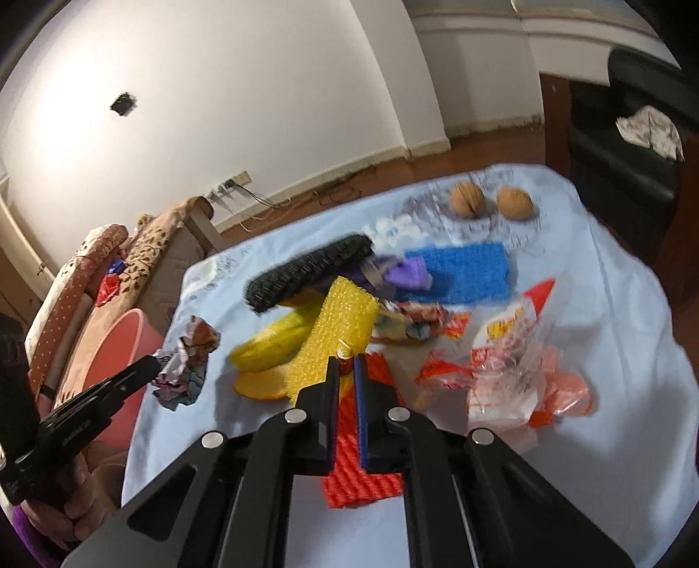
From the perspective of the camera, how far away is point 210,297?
1.045ft

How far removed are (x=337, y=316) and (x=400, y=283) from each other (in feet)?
0.198

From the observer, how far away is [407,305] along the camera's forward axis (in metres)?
0.190

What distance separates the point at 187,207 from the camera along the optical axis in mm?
813

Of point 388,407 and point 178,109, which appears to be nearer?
point 388,407

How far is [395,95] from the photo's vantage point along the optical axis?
3.860 ft

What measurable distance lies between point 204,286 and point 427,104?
5.100ft

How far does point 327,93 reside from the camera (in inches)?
48.21

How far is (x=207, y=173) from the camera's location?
1459 mm

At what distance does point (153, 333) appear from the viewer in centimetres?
29.9

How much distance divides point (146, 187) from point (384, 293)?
6.714 ft

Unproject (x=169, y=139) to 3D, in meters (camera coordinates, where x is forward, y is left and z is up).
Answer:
(1.220, 1.136, 1.002)

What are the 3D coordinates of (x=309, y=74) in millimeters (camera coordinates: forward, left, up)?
(1125, 217, 1253)

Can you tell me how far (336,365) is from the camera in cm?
10.8

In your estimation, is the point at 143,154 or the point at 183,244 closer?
the point at 183,244

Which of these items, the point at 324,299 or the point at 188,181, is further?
the point at 188,181

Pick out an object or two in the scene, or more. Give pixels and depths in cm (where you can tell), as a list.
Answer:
- yellow foam net [336,331]
- red foam net [357,489]
- snack wrappers [419,326]: 18.0 cm
- banana peel [271,344]: 20.3 cm

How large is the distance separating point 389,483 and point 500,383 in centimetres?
7.4
